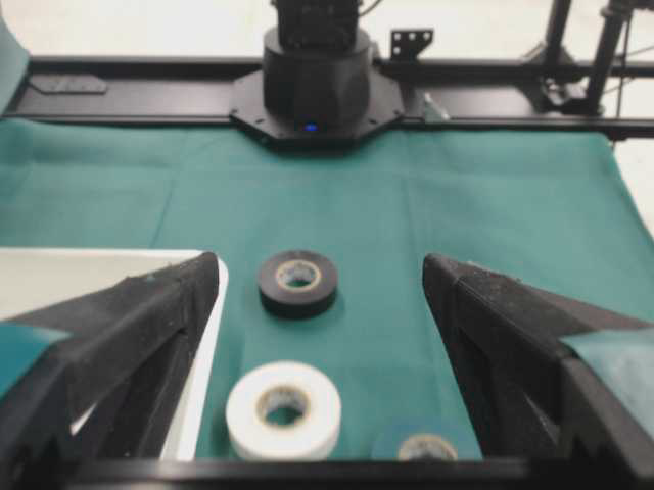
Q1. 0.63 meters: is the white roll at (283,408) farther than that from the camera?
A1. No

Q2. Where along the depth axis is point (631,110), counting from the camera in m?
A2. Approximately 0.830 meters

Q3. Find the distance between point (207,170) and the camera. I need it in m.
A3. Approximately 0.700 meters

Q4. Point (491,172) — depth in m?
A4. Approximately 0.705 meters

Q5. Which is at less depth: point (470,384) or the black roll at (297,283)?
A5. Point (470,384)

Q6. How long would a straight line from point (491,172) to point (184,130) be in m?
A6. Approximately 0.354 meters

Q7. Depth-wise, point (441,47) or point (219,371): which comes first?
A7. Point (219,371)

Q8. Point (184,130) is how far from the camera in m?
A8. Approximately 0.765 meters

